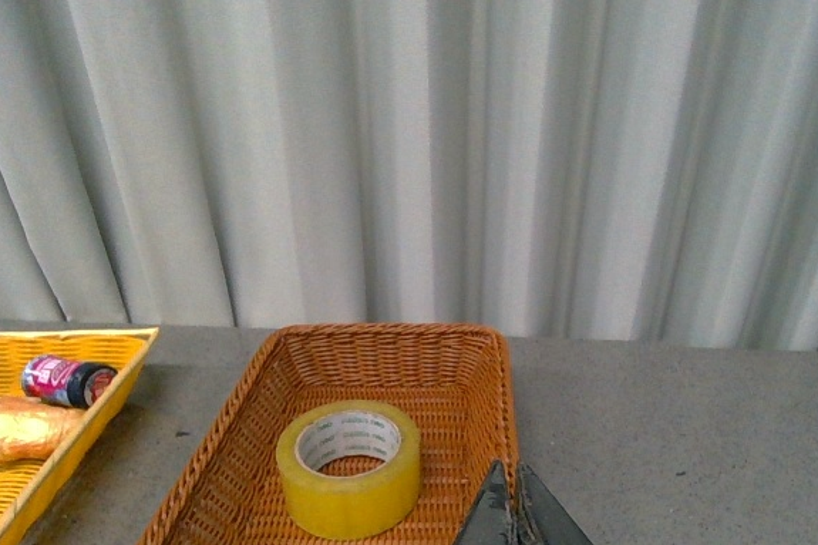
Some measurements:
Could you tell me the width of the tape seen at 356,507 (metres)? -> 0.103 m
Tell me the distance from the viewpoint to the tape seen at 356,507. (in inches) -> 15.8 in
